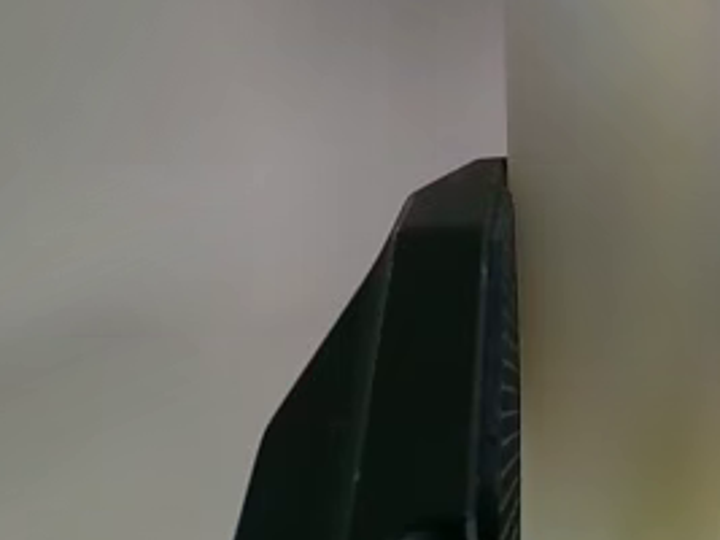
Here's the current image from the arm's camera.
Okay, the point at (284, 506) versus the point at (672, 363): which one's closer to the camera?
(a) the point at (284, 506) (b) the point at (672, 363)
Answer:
(a)
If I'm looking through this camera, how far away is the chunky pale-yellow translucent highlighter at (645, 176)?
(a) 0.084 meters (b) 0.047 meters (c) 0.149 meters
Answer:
(a)
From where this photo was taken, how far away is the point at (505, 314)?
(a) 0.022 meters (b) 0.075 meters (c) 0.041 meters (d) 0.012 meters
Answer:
(b)
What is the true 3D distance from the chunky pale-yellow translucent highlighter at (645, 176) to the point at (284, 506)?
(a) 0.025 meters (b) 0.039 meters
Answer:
(b)
